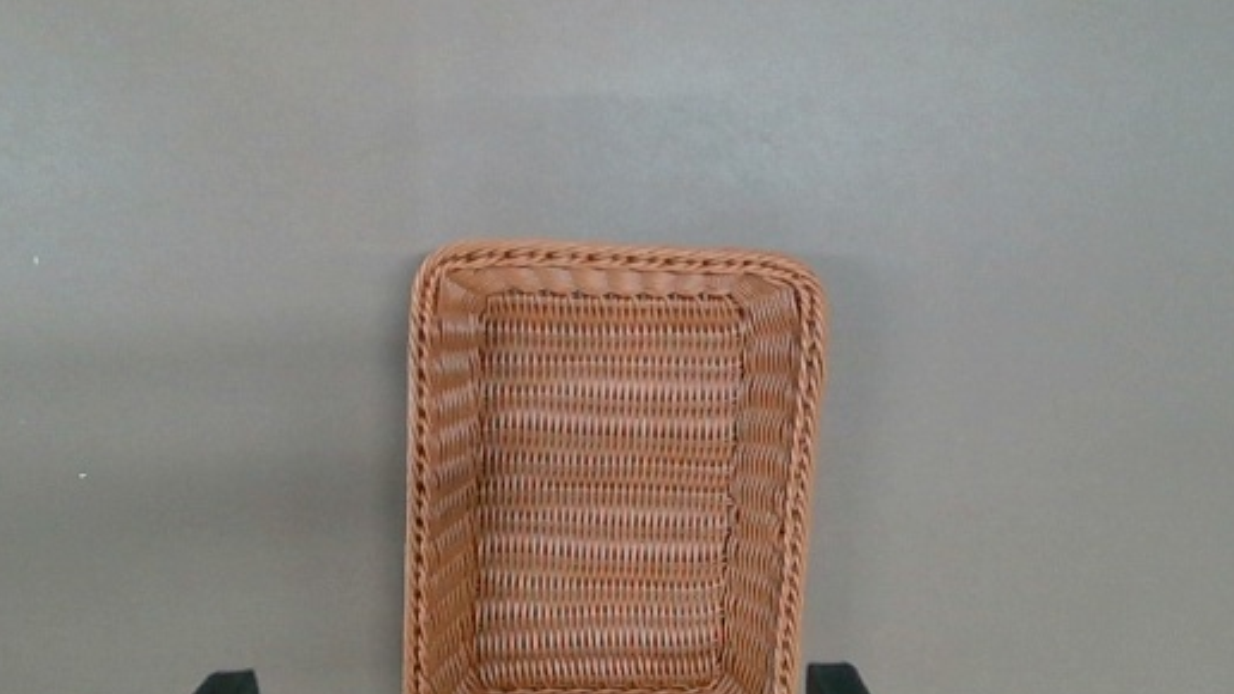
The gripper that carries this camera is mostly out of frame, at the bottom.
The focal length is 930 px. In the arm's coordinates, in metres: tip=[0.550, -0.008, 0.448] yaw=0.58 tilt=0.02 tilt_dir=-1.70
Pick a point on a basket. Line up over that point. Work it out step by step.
Basket: at (615, 400)
Where the gripper would land: (580, 352)
Error right in the picture ≈ 0.022 m
Error up in the picture ≈ -0.032 m
Picture right, in the arm's axes = (cos(yaw), sin(yaw)) = (cos(0.58), sin(0.58)) = (0.836, 0.548)
Picture up, in the arm's axes = (-sin(yaw), cos(yaw)) = (-0.548, 0.836)
Move = error right · picture right + error up · picture up = 0.022 · (0.836, 0.548) + (-0.032) · (-0.548, 0.836) = (0.036, -0.015) m
Target = tip + move = (0.550, -0.008) + (0.036, -0.015) = (0.586, -0.023) m
Distance to move = √(0.036² + (-0.015)²) = 0.039 m
Lined up to begin with (within 0.02 m)? 0.039 ≥ 0.02, so no
